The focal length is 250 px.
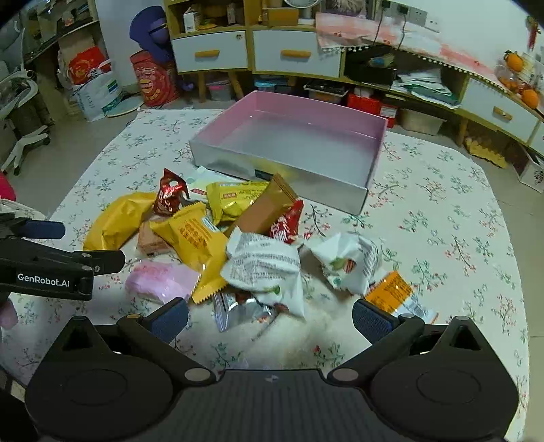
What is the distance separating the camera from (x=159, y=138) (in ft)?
1.395

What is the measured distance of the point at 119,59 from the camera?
1120 mm

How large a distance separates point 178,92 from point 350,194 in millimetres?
1367

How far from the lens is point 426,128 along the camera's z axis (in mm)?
948

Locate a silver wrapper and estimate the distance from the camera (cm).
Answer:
(238, 309), 21.6 cm

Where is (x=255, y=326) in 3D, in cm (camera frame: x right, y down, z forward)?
(-1.7, 8.0, 22.6)

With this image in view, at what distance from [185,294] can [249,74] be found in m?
1.160

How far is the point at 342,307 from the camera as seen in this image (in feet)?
0.771

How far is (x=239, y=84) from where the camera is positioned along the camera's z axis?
1.037 metres

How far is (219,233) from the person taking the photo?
0.811 ft

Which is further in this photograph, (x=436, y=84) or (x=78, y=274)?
(x=436, y=84)

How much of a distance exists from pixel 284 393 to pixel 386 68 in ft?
3.594

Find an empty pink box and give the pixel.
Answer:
(306, 112)

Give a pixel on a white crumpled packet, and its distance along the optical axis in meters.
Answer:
[269,269], 0.200 meters

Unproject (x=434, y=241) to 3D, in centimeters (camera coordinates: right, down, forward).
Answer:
(20.6, 0.1, 27.7)

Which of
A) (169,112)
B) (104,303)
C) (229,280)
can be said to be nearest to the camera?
(229,280)

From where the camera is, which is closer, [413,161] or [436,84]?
[413,161]

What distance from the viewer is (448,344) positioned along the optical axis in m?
0.061

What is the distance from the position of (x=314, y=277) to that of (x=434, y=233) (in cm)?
17.7

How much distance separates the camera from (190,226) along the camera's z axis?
244 mm
